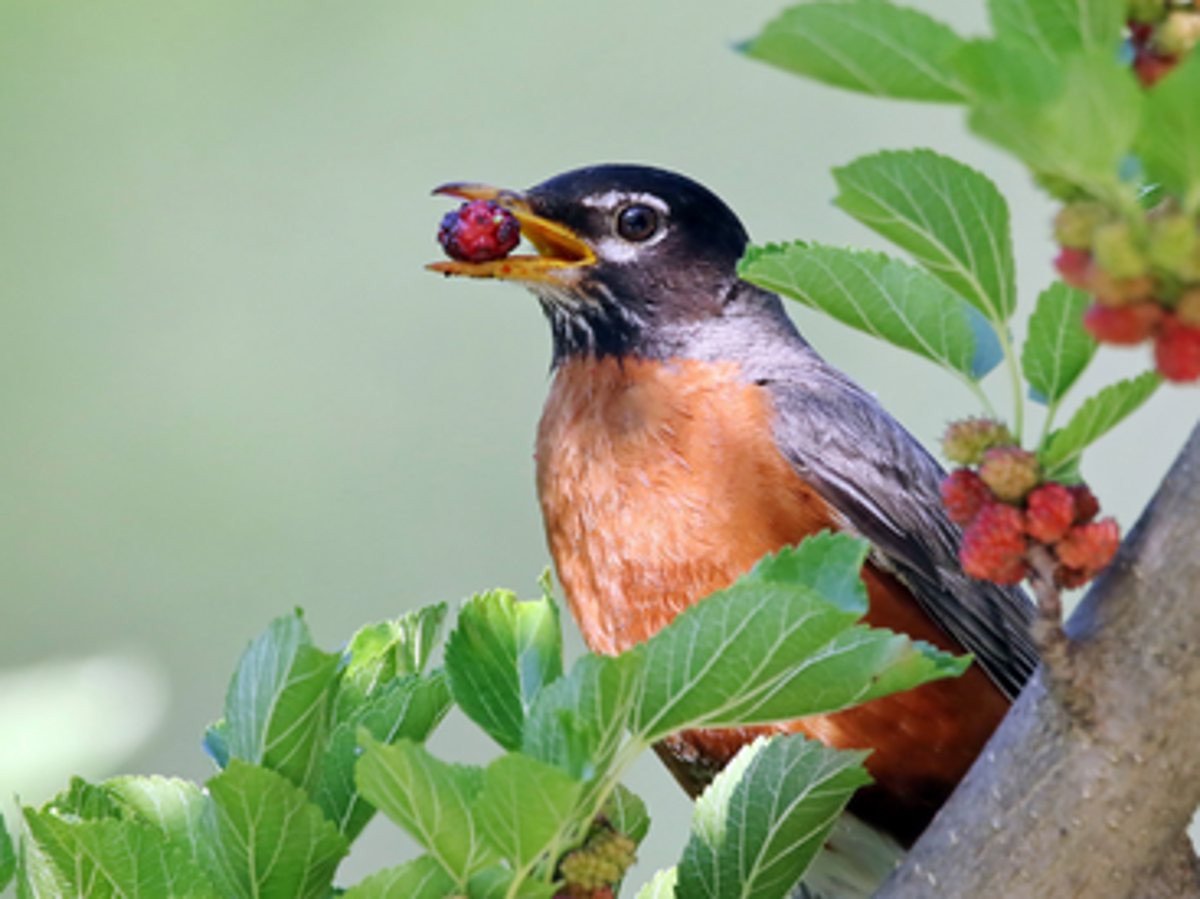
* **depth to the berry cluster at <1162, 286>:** 37 centimeters.
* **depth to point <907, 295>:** 41 centimeters.
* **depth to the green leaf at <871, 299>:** 41 centimeters.
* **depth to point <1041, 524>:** 40 centimeters.
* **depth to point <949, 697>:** 59 centimeters.
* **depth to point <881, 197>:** 40 centimeters.
